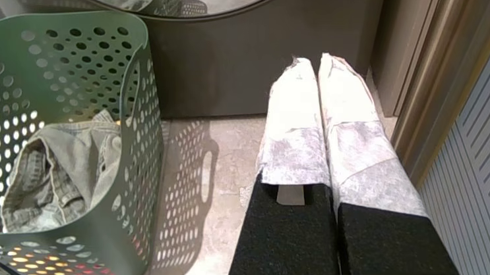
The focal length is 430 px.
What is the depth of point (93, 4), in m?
0.652
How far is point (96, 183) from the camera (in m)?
0.701
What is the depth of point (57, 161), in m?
0.686
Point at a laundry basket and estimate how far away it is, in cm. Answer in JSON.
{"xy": [49, 68], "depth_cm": 73.1}
